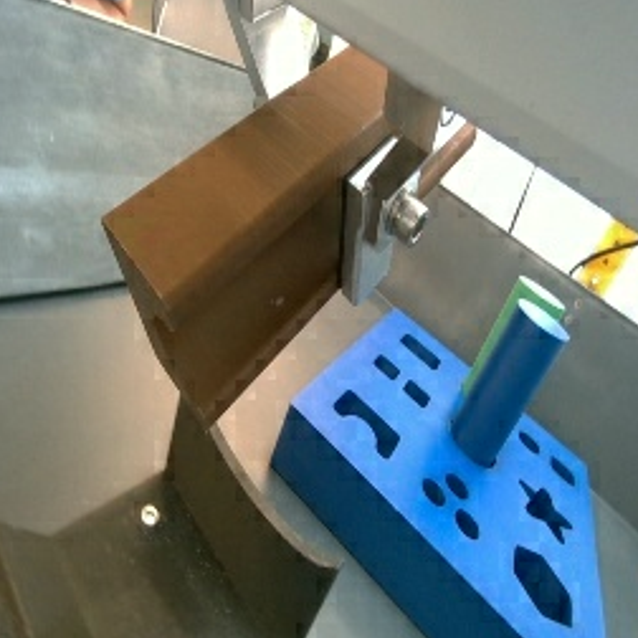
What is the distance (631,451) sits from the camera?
1.518ft

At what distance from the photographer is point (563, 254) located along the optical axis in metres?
0.66

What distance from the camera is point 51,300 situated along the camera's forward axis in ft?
1.07

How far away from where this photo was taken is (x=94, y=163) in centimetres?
36.6

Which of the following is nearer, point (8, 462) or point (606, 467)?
point (8, 462)

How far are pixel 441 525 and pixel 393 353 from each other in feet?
0.50

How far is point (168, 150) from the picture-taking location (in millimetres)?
431

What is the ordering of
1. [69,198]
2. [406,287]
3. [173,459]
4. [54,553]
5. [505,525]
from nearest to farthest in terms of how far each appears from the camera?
[54,553], [173,459], [505,525], [69,198], [406,287]

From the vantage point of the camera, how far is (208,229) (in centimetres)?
10.6

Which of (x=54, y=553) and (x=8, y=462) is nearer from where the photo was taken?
(x=54, y=553)

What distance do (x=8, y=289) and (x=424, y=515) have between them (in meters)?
0.34

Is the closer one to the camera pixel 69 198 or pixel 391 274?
pixel 69 198

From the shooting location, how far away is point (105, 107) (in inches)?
15.05

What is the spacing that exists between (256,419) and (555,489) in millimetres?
267

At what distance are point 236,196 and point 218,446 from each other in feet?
0.46

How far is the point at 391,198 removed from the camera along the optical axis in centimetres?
12.7

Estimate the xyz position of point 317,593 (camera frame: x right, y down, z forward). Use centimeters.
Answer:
(-0.1, 9.9, 18.8)

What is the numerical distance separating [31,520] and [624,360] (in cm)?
57.9

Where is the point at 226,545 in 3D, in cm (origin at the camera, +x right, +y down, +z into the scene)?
(-5.3, 9.8, 22.6)

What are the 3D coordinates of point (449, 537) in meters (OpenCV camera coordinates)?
(0.085, 0.107, 0.258)

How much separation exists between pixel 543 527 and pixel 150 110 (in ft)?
1.55

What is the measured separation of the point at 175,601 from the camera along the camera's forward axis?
208 millimetres

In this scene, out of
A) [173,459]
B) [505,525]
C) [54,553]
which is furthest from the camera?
[505,525]
